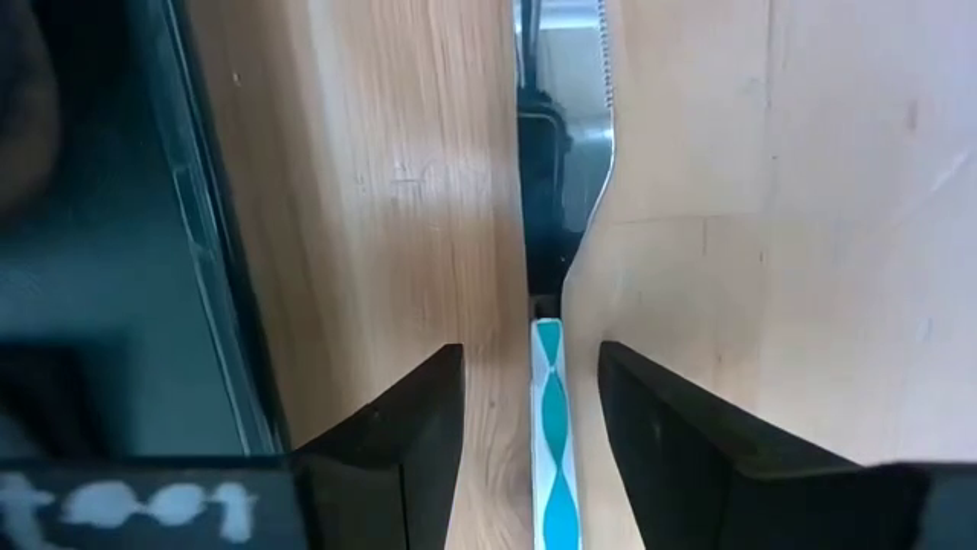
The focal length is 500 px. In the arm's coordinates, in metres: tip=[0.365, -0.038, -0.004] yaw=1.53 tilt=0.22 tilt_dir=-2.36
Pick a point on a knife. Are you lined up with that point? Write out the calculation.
Knife: at (553, 445)
Spot straight below the gripper: (541, 351)
Offset right in the image ≈ 0.004 m
Offset up in the image ≈ -0.024 m
Image right, in the arm's axes = (cos(yaw), sin(yaw)) = (cos(1.53), sin(1.53)) = (0.041, 0.999)
Image up, in the arm's axes = (-sin(yaw), cos(yaw)) = (-0.999, 0.041)
Move = offset right · image right + offset up · image up = 0.004 · (0.041, 0.999) + (-0.024) · (-0.999, 0.041) = (0.024, 0.003) m
New position = tip + move = (0.365, -0.038) + (0.024, 0.003) = (0.389, -0.035) m
Length of the move = √(0.024² + 0.003²) = 0.024 m
Lined up (within 0.02 m)? 0.024 ≥ 0.02, so no
